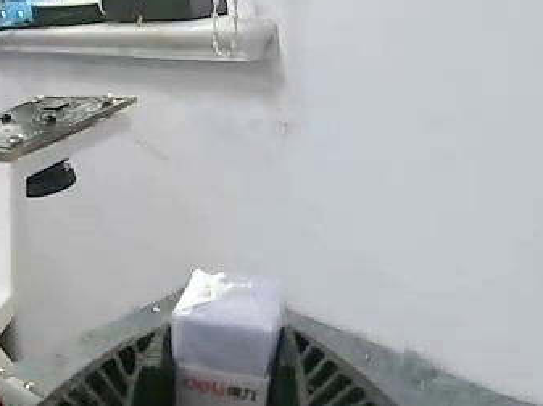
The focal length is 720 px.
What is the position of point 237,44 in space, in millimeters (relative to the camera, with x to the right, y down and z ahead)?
(-28, -130, 593)

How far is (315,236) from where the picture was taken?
2.065ft

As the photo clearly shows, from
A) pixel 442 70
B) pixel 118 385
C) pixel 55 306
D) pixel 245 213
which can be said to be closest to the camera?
pixel 118 385

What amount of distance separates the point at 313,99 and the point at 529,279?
0.22 metres

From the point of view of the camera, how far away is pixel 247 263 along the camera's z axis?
707 millimetres

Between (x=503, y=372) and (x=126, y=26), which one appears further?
(x=126, y=26)

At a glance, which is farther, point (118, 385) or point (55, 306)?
point (55, 306)

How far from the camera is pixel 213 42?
610 millimetres

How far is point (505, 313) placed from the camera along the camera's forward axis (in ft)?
1.69

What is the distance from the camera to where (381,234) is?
1.893 feet

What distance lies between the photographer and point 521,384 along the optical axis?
0.52 m

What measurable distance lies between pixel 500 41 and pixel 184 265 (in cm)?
43.7

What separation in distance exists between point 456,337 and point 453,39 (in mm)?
221

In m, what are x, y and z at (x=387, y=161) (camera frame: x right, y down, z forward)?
(0.088, -0.031, 0.552)

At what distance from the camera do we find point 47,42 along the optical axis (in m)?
0.80

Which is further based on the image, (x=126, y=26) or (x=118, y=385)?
(x=126, y=26)

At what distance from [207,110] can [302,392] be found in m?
0.59

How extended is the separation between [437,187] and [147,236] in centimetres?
40.0

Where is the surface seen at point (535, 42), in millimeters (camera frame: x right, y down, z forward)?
(162, -98, 448)

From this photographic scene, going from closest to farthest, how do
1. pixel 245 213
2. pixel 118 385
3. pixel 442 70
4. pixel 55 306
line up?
1. pixel 118 385
2. pixel 442 70
3. pixel 245 213
4. pixel 55 306

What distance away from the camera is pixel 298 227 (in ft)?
2.11

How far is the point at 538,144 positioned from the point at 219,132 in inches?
12.21

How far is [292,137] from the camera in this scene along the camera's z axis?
0.62 metres
